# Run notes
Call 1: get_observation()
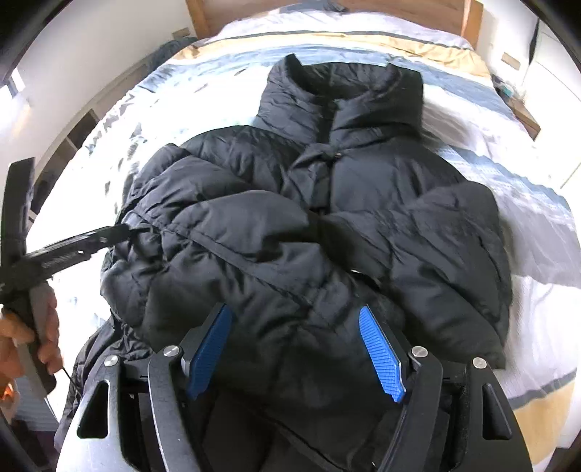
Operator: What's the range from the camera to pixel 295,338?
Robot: Estimated at 148 millimeters.
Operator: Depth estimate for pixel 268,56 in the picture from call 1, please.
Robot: Close to 579 millimeters.
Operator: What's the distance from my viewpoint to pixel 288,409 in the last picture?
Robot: It's 133 millimeters away.
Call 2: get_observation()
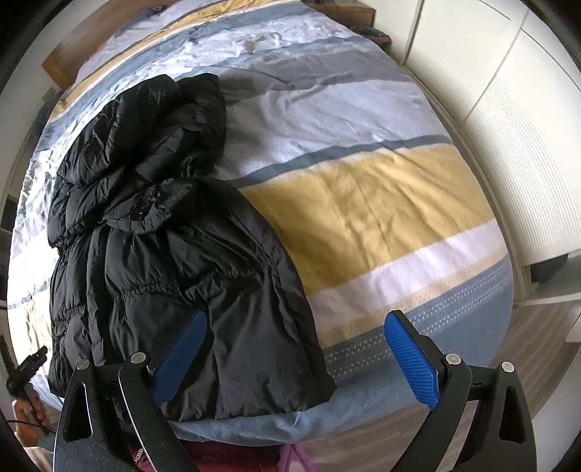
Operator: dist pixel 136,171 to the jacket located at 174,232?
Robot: Just about 133 millimeters.
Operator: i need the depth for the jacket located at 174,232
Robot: Maybe 268 millimeters.
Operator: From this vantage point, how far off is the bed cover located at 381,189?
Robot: 313 millimeters from the camera.
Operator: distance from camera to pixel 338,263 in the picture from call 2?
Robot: The camera is 287 millimeters from pixel 338,263 in the picture from call 2.
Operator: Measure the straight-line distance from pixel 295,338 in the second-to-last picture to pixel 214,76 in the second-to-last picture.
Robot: The distance is about 802 millimeters.
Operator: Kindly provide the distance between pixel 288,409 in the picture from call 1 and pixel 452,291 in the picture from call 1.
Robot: roughly 153 millimeters
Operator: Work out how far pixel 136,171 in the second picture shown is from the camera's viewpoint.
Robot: It's 269 millimeters away.
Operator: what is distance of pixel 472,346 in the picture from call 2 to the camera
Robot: Maybe 251 millimeters.
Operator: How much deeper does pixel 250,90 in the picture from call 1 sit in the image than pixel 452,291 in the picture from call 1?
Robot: 313 millimeters behind.
